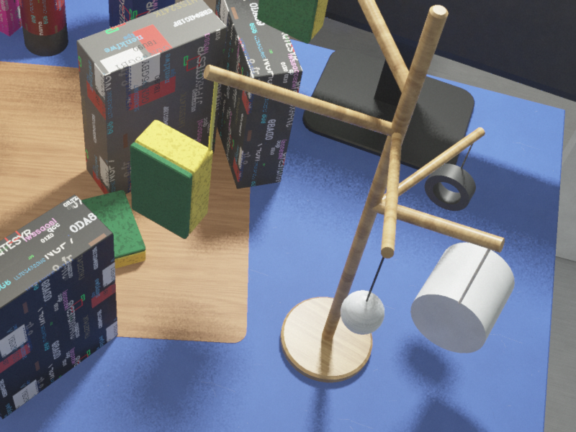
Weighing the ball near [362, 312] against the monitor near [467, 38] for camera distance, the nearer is the ball.
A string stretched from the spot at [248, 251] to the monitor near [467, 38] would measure 382 mm.
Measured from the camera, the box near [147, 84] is 1036 mm away.
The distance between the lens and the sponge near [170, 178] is 774 mm.
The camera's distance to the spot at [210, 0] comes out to 2746 mm.
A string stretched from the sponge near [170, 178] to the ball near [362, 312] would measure 211 mm.
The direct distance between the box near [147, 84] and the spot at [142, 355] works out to 304 mm.
